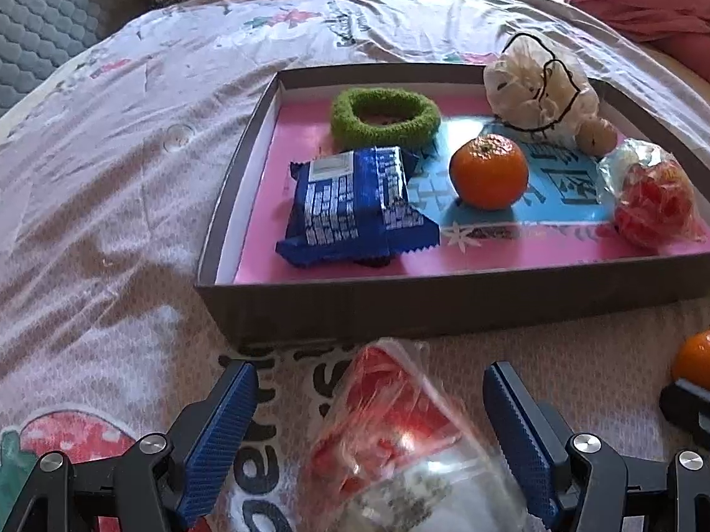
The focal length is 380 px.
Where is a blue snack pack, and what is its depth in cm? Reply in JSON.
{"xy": [350, 210], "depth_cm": 15.5}
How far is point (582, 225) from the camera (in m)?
0.187
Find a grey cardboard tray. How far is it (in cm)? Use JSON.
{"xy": [347, 311], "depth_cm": 13.2}
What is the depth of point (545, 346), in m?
0.140
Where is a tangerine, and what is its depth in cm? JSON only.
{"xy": [489, 170], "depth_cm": 17.2}
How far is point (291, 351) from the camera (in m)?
0.143
